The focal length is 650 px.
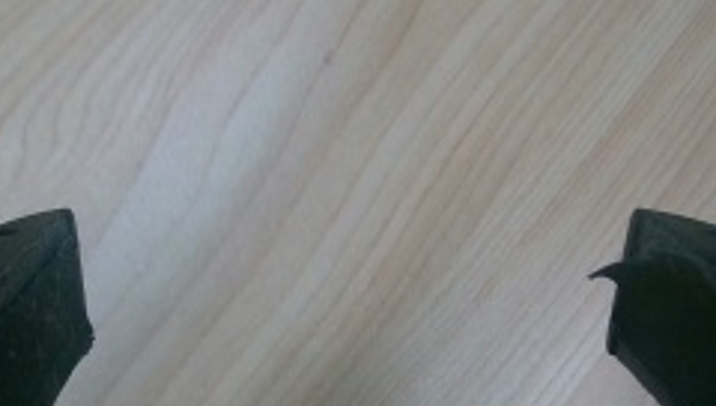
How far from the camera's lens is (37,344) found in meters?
0.08

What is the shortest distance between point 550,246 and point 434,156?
0.127 ft

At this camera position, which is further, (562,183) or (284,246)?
(562,183)

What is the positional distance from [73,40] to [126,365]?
0.09 meters

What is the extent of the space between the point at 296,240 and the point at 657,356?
92mm

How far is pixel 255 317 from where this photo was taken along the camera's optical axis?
0.498 ft

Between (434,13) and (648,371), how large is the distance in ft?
0.45

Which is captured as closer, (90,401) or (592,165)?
(90,401)

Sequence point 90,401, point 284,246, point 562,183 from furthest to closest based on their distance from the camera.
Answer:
1. point 562,183
2. point 284,246
3. point 90,401

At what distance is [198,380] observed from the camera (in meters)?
0.14

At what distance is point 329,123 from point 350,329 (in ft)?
0.19

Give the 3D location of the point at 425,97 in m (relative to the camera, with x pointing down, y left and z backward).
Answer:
(-0.030, -0.019, -0.189)

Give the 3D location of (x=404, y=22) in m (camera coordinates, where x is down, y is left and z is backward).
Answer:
(-0.053, -0.013, -0.200)

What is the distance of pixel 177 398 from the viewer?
0.14m

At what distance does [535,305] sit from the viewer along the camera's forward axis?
6.51 inches

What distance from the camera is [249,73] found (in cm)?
18.3

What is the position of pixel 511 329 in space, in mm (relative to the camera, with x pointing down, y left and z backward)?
(32, -38, -161)

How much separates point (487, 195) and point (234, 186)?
6.7 centimetres

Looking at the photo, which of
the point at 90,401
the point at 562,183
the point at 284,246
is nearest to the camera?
the point at 90,401

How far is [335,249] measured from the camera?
163 mm

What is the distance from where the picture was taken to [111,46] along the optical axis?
180 millimetres

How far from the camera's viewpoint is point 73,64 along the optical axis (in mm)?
175

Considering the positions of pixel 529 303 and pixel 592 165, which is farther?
pixel 592 165
